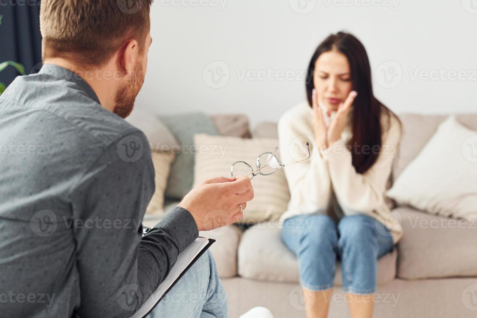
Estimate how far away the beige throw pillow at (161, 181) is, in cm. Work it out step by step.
Edges: (163, 151), (157, 215)
Real span ≈ 30.9 cm
Span in the image = √((163 − 157)² + (215 − 151)²) = 64 px
Focal length ≈ 440 px
Distance from the camera = focal length × real span ÷ span in the image = 440 × 30.9 ÷ 64 = 212.4 cm
